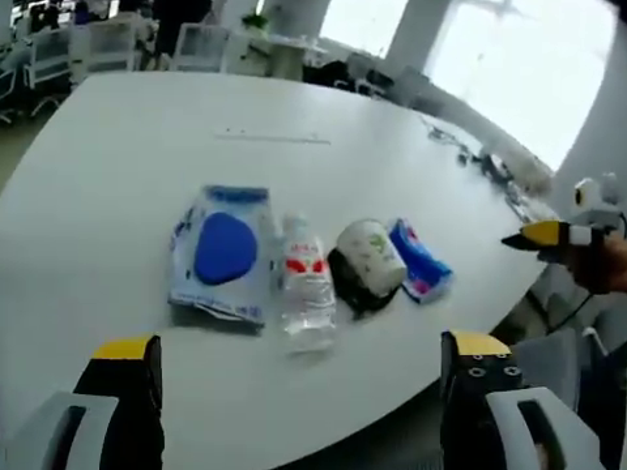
Does moving the small blue tissue pack at [224, 240] a short way to the left in the image take it farther from the white cup at [363, 243]?
Answer:
yes
With image x growing to the right, if the target is the white cup at [363, 243] and the gripper is at the small blue tissue pack at [224, 240], is the error (target x minus gripper x) positive or negative?
Answer:
positive
